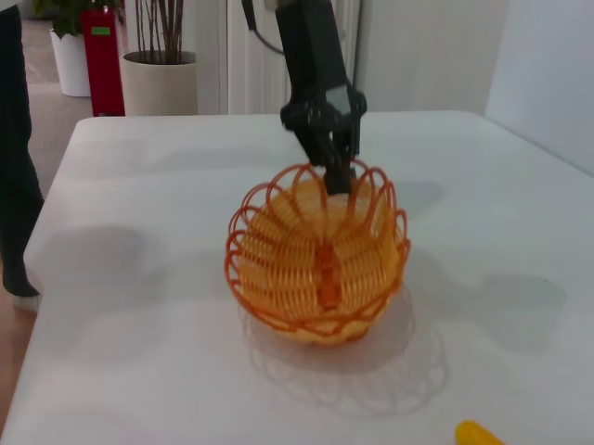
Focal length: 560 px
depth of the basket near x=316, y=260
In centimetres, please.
40.3 cm

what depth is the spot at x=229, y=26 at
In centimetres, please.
178.9 cm

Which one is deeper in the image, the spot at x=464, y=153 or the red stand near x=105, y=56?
The red stand near x=105, y=56

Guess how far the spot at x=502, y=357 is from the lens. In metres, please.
0.357 m

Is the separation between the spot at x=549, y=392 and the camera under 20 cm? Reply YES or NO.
NO

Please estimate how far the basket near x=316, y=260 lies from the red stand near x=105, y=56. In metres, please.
3.113 m

